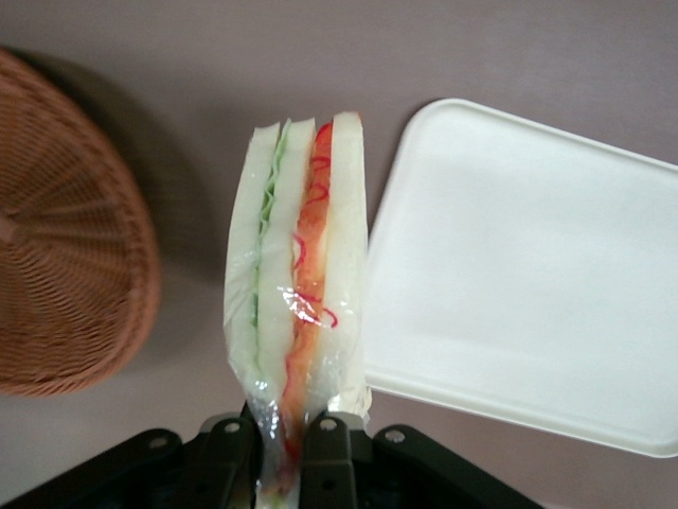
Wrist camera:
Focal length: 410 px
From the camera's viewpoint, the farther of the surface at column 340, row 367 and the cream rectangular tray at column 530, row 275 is the cream rectangular tray at column 530, row 275.
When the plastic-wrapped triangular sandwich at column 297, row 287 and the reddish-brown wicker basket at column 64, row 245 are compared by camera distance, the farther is the reddish-brown wicker basket.
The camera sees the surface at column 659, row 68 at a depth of 0.29 m.
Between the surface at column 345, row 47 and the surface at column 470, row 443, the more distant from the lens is the surface at column 470, row 443.
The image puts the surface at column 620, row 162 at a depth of 0.31 m.
